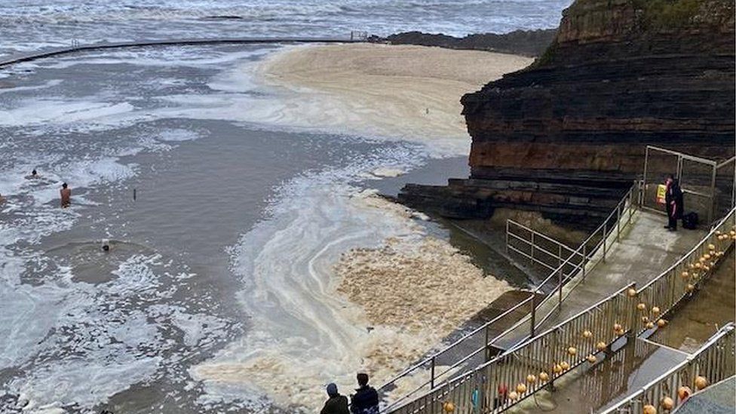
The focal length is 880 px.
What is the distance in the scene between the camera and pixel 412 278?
22.6m

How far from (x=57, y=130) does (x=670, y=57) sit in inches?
1082

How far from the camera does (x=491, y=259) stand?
81.4 feet

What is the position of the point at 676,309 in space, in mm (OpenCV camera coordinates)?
(4702, 1562, 13398)

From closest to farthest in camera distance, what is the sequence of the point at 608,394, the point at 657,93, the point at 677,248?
the point at 608,394 → the point at 677,248 → the point at 657,93

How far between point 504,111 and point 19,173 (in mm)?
17927

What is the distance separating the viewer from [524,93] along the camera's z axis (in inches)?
1065

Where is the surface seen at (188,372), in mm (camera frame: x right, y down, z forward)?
(-3516, 3243, 17203)

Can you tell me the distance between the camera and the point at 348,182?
32.4 meters

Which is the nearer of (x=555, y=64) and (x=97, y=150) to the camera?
(x=555, y=64)

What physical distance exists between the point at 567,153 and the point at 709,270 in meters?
12.4

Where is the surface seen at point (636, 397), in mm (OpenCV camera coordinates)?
(2594, 1839, 8516)

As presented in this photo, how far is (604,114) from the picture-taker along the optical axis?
2558 cm

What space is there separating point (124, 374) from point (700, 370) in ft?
37.6

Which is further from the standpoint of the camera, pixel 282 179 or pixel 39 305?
pixel 282 179

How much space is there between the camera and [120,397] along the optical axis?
53.3ft

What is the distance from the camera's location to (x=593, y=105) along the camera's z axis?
25703 mm

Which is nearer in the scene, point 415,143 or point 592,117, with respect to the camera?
point 592,117

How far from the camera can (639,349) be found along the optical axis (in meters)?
12.1

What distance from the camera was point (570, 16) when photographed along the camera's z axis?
86.0ft

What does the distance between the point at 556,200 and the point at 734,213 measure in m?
11.0

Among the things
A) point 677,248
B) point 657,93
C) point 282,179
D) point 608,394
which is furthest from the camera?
point 282,179

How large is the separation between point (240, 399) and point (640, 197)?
10.1 m
